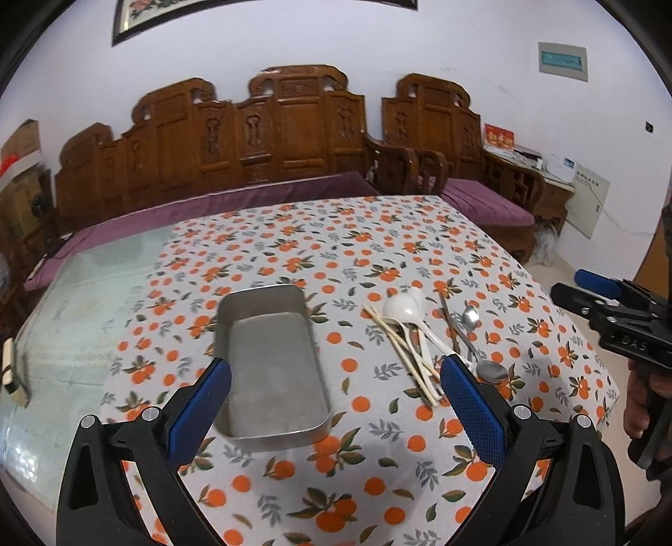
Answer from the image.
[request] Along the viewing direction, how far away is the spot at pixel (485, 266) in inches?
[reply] about 19.5 in
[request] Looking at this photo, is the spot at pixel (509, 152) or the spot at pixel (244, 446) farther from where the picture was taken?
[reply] the spot at pixel (509, 152)
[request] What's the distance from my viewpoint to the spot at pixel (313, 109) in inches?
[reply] about 44.2 in
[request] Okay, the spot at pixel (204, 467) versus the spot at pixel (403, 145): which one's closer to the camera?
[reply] the spot at pixel (204, 467)
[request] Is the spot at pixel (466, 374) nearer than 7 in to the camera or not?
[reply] yes
